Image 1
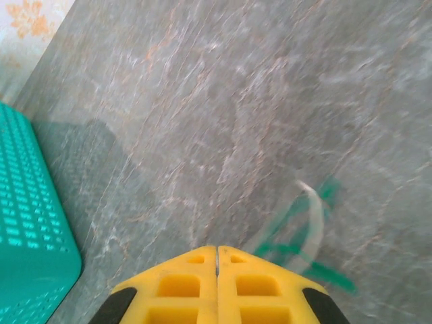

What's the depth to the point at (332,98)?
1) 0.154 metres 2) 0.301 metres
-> 1
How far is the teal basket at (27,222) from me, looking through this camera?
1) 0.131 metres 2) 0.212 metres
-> 2
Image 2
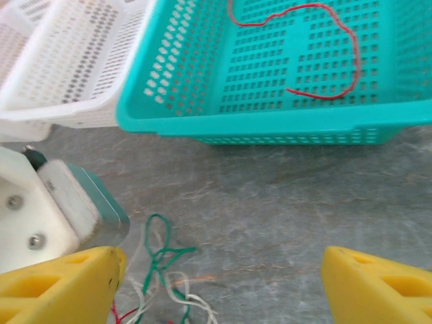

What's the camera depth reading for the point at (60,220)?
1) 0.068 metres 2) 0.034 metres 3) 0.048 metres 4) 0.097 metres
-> 4
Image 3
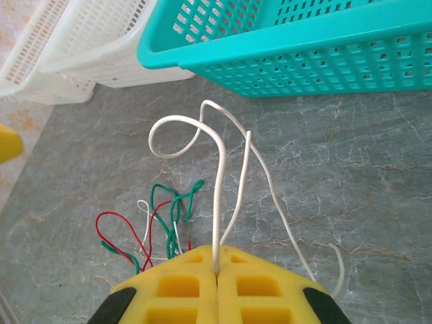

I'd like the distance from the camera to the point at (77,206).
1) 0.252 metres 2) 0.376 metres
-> 2
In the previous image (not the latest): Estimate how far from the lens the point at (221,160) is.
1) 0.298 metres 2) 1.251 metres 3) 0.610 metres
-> 1
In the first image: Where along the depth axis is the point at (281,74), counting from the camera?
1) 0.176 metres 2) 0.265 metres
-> 1
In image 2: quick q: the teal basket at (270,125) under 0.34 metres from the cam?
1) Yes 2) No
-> 1
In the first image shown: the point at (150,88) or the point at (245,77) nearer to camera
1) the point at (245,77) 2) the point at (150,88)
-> 1
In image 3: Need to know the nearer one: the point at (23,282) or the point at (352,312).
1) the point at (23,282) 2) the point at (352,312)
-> 2
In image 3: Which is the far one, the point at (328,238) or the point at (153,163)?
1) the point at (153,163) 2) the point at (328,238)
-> 1
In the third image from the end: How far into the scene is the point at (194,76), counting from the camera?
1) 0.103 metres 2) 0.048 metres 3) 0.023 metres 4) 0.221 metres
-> 4
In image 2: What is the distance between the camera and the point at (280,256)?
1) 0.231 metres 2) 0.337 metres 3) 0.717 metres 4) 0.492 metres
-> 1
